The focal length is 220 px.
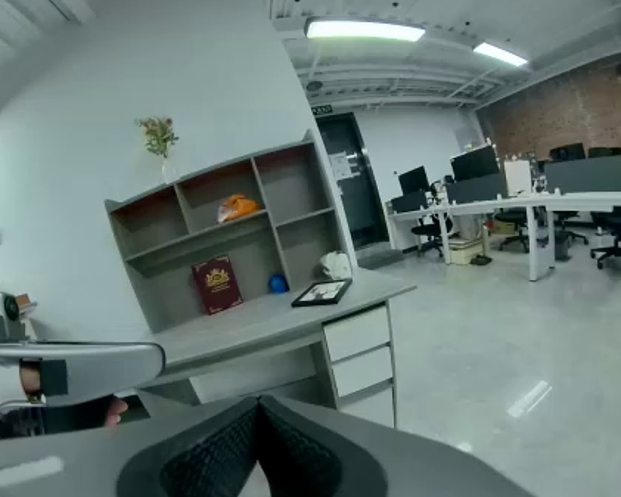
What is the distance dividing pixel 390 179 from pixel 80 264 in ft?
14.27

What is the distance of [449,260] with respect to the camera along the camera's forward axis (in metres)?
2.98

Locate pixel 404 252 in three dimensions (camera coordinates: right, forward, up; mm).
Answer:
(1733, 4102, -49)

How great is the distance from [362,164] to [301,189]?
11.225ft

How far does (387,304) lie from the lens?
25.64 inches

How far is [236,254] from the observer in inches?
36.64

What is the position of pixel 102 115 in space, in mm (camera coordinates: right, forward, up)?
(-927, 722, 700)

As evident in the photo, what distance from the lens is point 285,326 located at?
0.56 metres

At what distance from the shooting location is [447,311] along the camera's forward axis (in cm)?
176.4

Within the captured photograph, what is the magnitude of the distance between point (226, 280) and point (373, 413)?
2.597ft

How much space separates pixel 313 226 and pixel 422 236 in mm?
3706

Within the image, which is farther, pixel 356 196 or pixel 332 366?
pixel 356 196

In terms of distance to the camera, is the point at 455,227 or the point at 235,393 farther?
the point at 455,227

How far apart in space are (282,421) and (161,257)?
38.78 inches

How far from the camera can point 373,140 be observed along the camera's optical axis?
3956 mm

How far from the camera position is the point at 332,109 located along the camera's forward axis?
328.6cm

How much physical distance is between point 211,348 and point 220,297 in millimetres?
369

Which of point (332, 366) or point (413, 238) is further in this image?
point (413, 238)

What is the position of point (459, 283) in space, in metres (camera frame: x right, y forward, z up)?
(1.608, 2.246, -0.320)

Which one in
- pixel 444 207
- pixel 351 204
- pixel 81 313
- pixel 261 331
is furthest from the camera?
pixel 351 204

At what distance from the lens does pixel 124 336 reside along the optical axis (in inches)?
30.31

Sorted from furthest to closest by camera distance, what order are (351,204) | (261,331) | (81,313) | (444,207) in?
(351,204) → (444,207) → (81,313) → (261,331)

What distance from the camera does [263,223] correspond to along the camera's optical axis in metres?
0.95
